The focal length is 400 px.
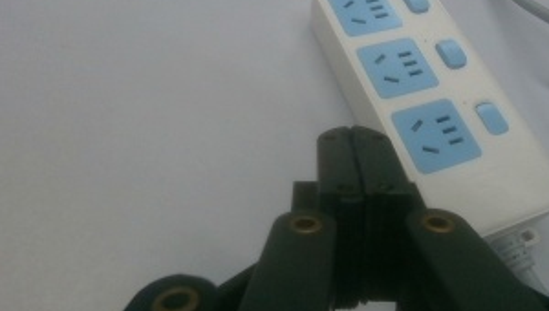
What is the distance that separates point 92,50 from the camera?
237 millimetres

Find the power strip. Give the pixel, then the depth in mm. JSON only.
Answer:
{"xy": [425, 86], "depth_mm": 192}

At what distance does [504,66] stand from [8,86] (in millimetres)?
288

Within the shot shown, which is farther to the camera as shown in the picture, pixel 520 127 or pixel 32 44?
pixel 32 44

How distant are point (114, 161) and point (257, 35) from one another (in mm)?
110

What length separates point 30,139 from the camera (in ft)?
0.69

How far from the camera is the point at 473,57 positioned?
0.663ft

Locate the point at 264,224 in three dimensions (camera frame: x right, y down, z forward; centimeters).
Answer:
(-0.4, 3.2, 19.2)

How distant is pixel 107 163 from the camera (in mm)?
206

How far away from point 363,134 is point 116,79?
16.3 cm

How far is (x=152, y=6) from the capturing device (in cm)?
25.3

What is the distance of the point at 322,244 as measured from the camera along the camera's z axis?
6.7 centimetres

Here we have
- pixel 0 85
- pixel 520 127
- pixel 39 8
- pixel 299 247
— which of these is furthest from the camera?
pixel 39 8

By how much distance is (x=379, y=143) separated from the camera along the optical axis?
0.10 meters

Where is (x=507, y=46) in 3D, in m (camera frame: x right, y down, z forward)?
(0.154, -0.072, 0.244)

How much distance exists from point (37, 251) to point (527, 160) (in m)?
0.22

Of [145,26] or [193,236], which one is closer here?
[193,236]

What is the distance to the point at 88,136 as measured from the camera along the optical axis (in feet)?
0.69
